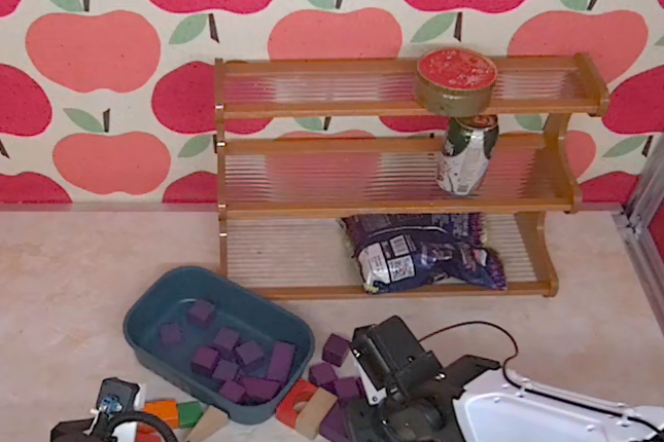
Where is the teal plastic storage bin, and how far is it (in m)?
(207, 337), 1.047 m
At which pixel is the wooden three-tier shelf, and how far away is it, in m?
(339, 177), 1.217 m
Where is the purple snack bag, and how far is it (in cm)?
(392, 250), 107.7 cm
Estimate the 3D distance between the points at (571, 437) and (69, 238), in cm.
84.2
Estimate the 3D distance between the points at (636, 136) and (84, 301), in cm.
87.7
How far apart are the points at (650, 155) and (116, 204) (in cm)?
86.2
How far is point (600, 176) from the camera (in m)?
1.223
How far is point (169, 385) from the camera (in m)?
1.007
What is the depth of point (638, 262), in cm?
118.9
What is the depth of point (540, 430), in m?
0.590
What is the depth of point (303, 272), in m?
1.152
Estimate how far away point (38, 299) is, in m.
1.121
